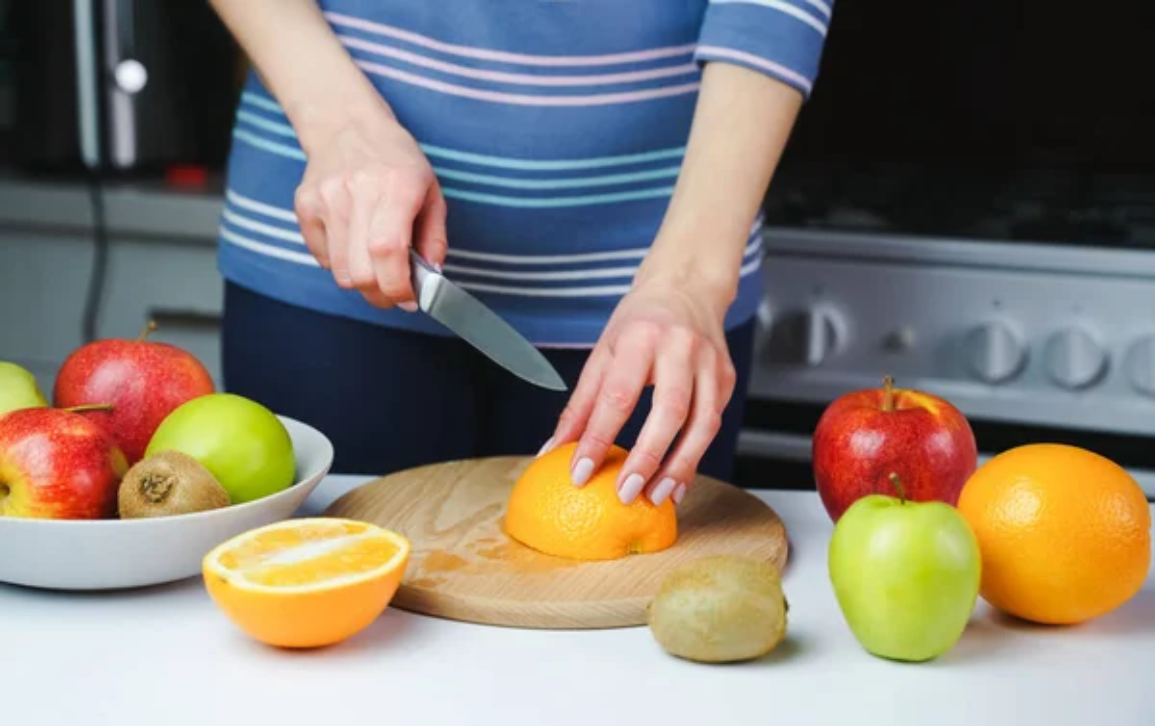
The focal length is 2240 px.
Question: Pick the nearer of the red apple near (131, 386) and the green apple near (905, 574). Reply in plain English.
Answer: The green apple, it seems.

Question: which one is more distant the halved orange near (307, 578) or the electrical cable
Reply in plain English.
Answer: The electrical cable, I'd say.

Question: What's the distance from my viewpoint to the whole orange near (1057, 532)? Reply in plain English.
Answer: About 1001 mm from the camera.

